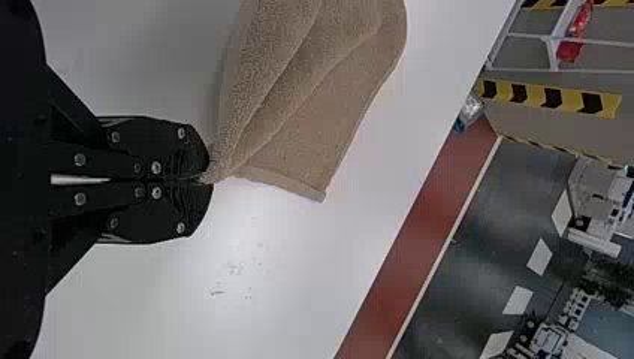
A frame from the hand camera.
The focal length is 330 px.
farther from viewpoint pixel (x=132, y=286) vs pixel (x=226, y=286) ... pixel (x=226, y=286)
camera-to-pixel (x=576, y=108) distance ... 183.8cm
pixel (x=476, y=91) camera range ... 225.3cm
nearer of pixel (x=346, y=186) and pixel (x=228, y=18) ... pixel (x=228, y=18)
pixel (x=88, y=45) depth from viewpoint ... 23.0cm
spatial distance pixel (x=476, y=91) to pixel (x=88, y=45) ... 242.9cm
